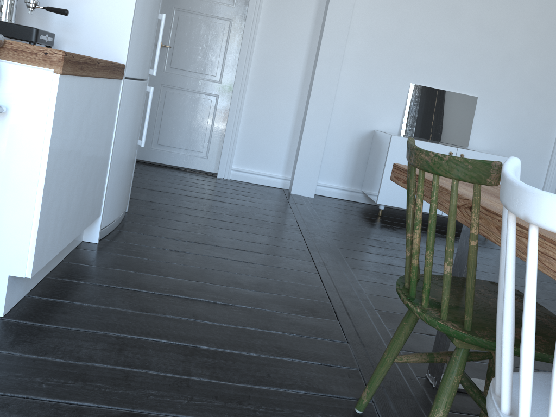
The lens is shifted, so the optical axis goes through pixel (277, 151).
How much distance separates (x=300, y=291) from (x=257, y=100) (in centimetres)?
259

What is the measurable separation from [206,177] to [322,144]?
113 cm

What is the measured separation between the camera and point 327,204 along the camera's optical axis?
433 centimetres

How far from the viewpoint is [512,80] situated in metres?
4.72

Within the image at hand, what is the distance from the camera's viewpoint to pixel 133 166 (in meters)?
2.81

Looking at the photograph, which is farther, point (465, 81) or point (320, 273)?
point (465, 81)

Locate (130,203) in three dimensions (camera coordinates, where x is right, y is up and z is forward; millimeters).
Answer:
(-969, -341, 3141)

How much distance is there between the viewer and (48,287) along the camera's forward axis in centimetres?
180

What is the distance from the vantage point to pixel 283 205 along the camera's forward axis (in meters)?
3.95

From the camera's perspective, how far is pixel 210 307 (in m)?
1.90

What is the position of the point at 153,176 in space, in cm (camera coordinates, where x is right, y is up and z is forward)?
(-106, -22, 408)

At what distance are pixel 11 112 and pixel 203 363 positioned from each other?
99 cm

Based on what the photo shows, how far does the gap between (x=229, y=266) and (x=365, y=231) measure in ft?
5.06

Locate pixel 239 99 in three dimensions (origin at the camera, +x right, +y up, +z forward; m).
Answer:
(-0.37, 0.49, 4.51)

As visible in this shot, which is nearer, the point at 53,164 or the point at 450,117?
the point at 53,164

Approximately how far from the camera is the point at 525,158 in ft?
15.8

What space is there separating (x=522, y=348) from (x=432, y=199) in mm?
437

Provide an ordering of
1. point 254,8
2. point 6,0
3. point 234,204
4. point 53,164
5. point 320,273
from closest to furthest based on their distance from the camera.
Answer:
point 53,164 < point 6,0 < point 320,273 < point 234,204 < point 254,8

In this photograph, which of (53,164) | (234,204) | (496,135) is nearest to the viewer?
(53,164)

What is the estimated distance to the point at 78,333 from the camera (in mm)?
1544

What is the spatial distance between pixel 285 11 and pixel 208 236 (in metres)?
2.51

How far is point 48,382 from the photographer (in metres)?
1.29
